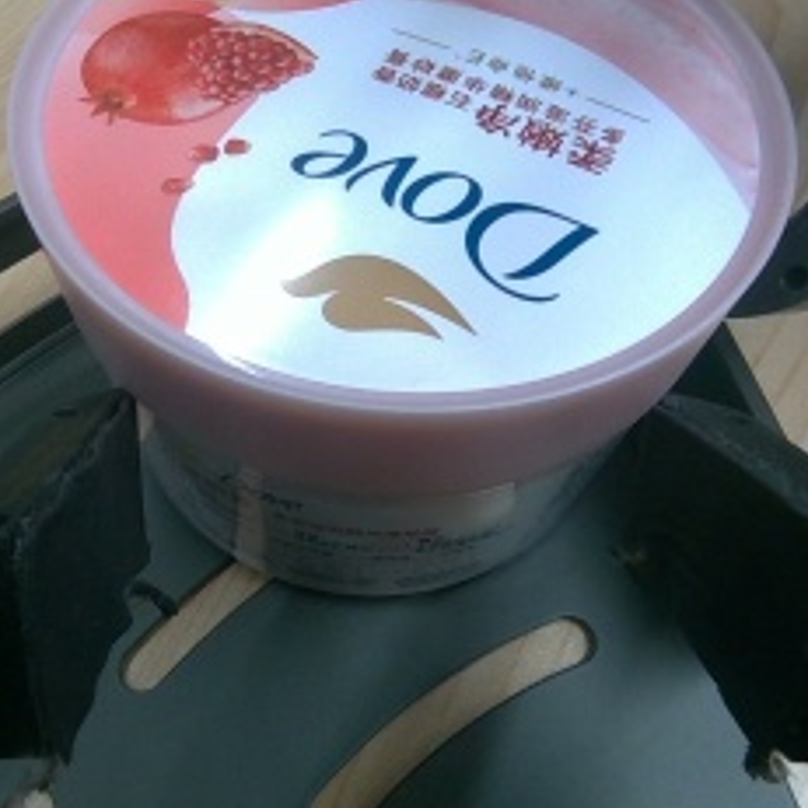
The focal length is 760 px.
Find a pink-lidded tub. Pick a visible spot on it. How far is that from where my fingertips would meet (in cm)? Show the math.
Where the fingertips would meet: at (383, 467), depth ≈ 11.4 cm
Pink-lidded tub: at (407, 211), depth ≈ 8.7 cm
Ahead = object depth - fingertip depth = 8.7 - 11.4 = -2.7 cm
Right of the fingertips ≈ 0.1 cm
Down from the fingertips ≈ -3.1 cm
Total distance = √(ahead² + right² + down²) = √((-2.7)² + 0.1² + (-3.1)²) = 4.1 cm
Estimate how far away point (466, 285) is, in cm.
8.2
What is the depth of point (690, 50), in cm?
9.5
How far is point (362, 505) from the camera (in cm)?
8.3
